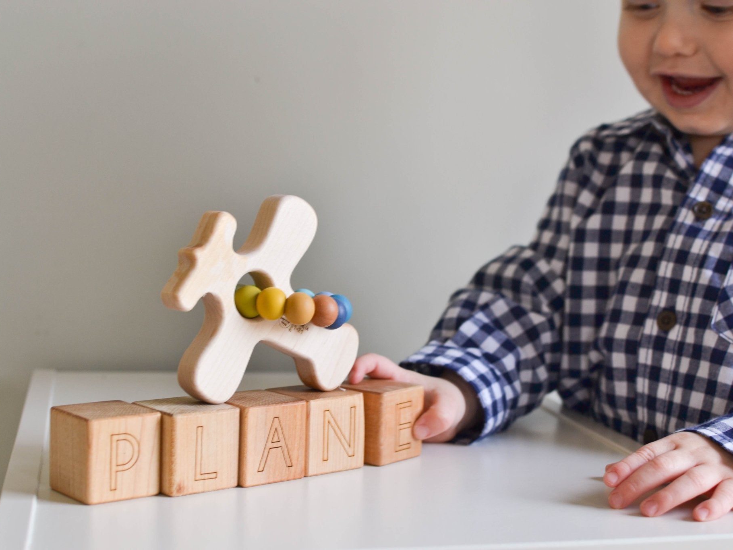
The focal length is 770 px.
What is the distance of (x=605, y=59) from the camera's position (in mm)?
1060

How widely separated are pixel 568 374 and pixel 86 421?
0.56m

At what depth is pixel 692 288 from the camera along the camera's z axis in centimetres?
76

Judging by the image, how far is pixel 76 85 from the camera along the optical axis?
863 mm

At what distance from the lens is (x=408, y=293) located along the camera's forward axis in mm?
1007

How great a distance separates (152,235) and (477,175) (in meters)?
0.42

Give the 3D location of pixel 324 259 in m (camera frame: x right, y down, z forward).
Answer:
(-0.05, -0.02, 0.96)

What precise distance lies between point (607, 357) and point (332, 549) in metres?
0.48

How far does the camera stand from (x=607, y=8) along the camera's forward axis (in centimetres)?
105

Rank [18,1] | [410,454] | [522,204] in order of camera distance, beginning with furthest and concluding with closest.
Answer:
1. [522,204]
2. [18,1]
3. [410,454]

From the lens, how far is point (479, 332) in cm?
82

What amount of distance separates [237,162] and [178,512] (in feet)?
1.68

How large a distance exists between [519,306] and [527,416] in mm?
124

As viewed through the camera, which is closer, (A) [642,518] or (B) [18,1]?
(A) [642,518]

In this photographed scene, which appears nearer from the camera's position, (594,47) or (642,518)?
(642,518)

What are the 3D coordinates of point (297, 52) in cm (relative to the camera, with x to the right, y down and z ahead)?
(-8, -27, 93)

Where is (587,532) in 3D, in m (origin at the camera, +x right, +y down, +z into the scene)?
(0.14, 0.17, 0.50)

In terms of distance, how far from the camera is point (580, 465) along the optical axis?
0.66m

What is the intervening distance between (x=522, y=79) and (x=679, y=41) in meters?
0.29

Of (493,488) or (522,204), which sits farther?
(522,204)

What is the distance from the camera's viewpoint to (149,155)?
2.93 feet

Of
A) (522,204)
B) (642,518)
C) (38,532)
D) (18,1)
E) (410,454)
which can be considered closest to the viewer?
(38,532)

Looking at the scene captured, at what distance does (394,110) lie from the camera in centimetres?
97
